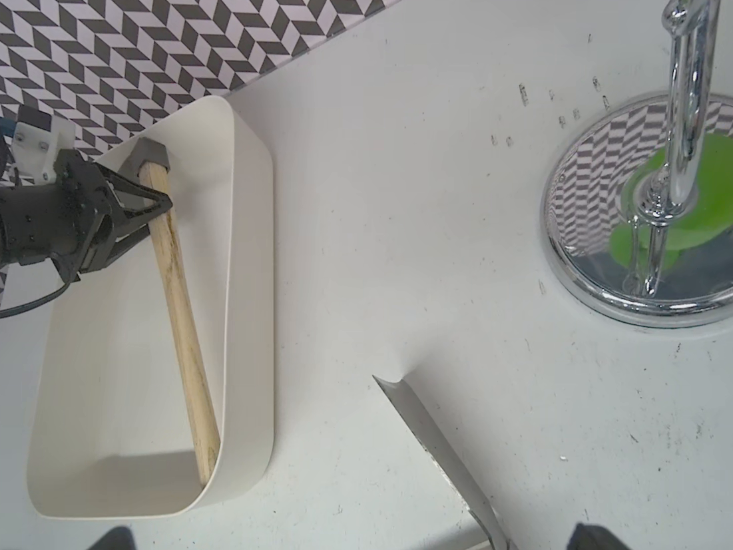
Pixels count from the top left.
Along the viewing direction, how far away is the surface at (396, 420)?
I'd estimate 338 millimetres.

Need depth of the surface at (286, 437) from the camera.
Estimated at 367 millimetres.

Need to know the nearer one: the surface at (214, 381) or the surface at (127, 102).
Closer: the surface at (214, 381)

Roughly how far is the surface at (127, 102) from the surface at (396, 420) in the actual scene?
517 millimetres

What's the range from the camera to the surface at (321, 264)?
It's about 403 millimetres away.

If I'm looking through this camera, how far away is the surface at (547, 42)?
Close to 380 millimetres.

